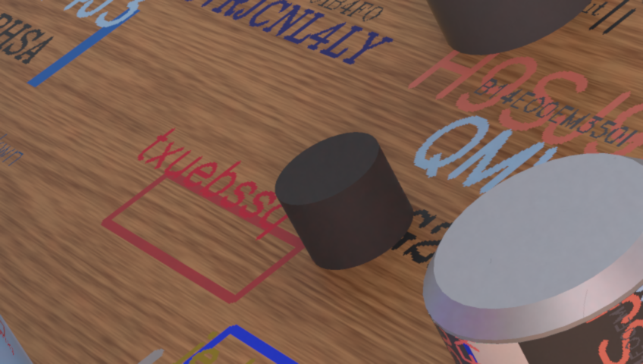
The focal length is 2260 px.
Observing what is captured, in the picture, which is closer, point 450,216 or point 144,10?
point 450,216

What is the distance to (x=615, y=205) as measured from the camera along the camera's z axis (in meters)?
0.419

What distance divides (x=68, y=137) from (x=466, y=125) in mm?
194

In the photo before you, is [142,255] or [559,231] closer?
[559,231]

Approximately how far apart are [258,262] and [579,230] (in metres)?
0.323

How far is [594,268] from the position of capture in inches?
15.98

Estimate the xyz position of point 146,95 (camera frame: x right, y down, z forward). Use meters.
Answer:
(-0.068, -0.034, 0.872)

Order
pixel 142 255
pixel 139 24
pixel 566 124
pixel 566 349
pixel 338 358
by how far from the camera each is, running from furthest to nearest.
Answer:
pixel 139 24 → pixel 142 255 → pixel 566 124 → pixel 338 358 → pixel 566 349

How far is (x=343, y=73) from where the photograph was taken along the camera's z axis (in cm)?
81.4

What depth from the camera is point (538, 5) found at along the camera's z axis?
0.764 meters

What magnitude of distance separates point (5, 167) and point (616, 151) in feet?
0.923

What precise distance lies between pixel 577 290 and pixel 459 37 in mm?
383

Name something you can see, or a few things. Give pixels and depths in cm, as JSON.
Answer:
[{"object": "cylinder", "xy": [344, 201], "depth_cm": 69.3}]

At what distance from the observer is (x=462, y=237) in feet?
1.422

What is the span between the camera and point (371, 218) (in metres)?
0.698

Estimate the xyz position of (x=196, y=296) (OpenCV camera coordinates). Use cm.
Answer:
(-4.1, 3.7, 73.3)

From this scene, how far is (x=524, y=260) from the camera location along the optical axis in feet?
1.372

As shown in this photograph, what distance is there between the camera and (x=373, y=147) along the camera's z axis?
2.310 ft
